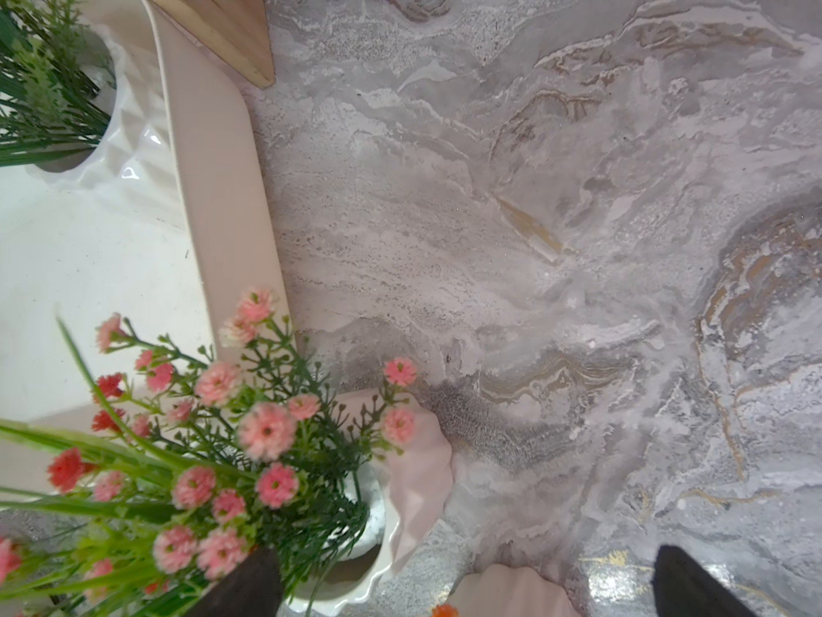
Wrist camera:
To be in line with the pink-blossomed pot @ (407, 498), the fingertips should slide 2.5 centimeters left.
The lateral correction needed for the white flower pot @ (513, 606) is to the right.
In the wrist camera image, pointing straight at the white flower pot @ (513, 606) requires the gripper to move down.
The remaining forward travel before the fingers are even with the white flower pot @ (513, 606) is 5.7 centimeters.
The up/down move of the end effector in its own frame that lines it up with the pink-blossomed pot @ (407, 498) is 5.0 centimeters down.
